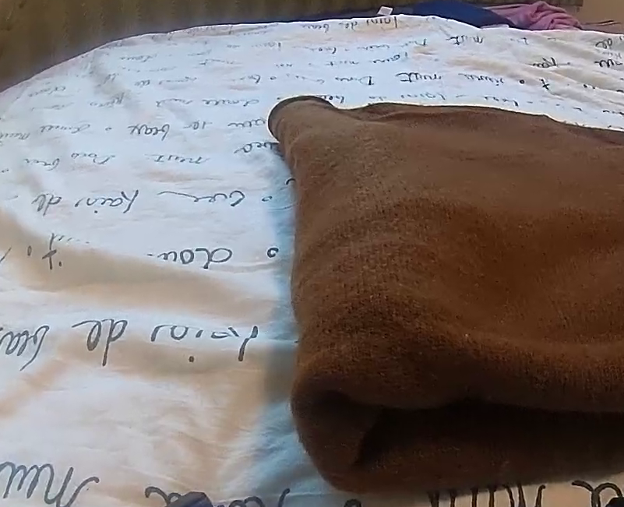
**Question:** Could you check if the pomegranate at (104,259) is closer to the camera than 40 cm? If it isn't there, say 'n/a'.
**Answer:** n/a

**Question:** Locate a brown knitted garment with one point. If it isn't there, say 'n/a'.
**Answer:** (541,280)

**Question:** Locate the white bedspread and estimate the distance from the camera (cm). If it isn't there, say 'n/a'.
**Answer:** (27,280), 25 cm

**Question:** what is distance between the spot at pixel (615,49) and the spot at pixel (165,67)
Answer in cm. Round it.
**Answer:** 55 cm

